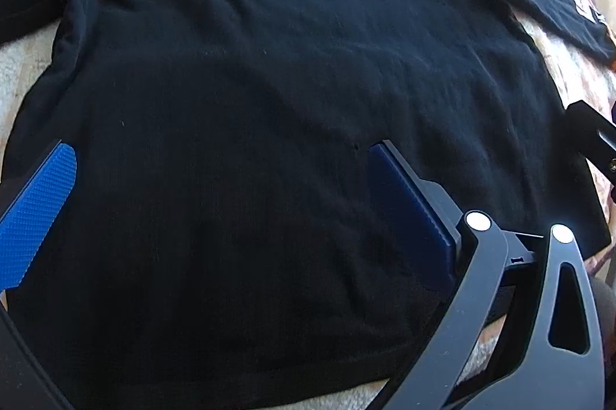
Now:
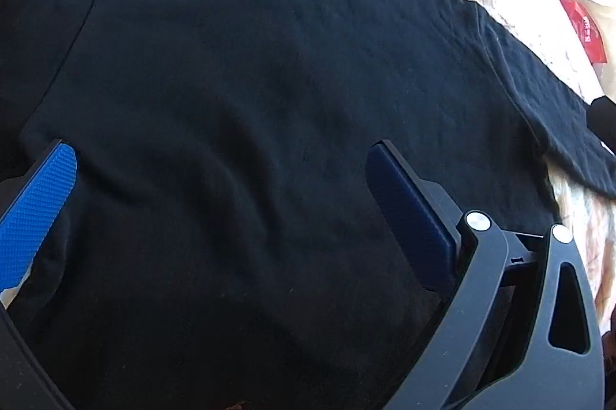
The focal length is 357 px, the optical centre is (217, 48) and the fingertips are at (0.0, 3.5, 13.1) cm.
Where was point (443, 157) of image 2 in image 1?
out of view
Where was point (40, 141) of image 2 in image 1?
out of view
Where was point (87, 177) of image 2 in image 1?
out of view
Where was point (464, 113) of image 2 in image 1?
out of view
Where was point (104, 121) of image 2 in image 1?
out of view
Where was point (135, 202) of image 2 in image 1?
[136, 8]
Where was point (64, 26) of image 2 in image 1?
out of view
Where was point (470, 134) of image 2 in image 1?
out of view
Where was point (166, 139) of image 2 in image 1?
out of view
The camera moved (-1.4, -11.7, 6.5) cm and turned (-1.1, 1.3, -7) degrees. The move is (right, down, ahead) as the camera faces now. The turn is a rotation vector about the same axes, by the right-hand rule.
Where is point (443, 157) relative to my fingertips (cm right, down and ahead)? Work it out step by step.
Match in image 1: out of view, so can't triangulate
Depth ~ 21.2 cm
Right of the camera ~ 16.4 cm
Down from the camera ~ 7.9 cm
From the fingertips = (right, down, depth) - fingertips = (16.4, 7.9, 21.2) - (0.0, 3.5, 13.1) = (16.4, 4.4, 8.1) cm
Between the fingers? no
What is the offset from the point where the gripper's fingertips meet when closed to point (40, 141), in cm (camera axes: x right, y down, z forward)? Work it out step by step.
Match in image 1: out of view, so can't triangulate
Depth ~ 15.9 cm
Right of the camera ~ -8.9 cm
Down from the camera ~ 4.7 cm
From the fingertips = (right, down, depth) - fingertips = (-8.9, 4.7, 15.9) - (0.0, 3.5, 13.1) = (-8.9, 1.2, 2.8) cm
Between the fingers? no
